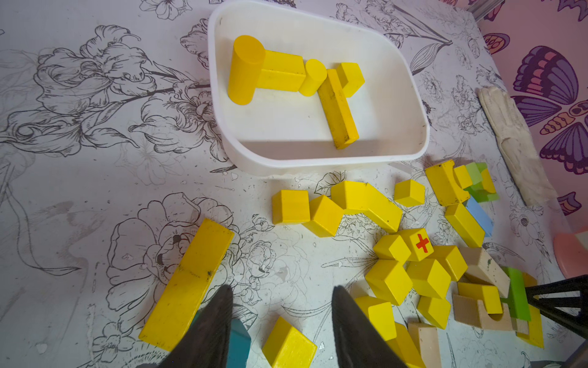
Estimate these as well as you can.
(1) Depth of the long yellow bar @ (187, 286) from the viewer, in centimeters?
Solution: 16.4 centimeters from the camera.
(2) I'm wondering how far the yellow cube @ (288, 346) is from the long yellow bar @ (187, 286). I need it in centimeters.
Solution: Approximately 9.2 centimeters.
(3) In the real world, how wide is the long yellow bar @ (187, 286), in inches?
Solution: 1.2 inches or so.
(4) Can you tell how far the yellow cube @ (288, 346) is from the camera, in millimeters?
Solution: About 165 millimeters from the camera.
